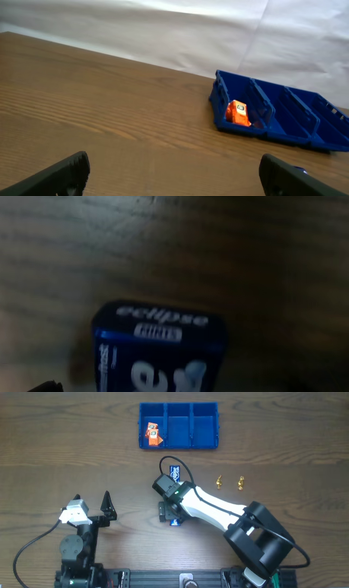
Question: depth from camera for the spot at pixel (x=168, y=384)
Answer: 0.079 metres

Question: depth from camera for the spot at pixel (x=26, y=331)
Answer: 0.098 metres

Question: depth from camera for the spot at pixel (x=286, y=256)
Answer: 0.080 metres

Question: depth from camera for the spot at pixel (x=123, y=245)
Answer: 0.084 metres

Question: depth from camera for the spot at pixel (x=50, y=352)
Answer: 0.100 metres

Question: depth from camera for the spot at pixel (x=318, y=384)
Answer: 0.094 metres

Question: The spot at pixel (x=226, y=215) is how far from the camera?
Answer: 0.078 metres

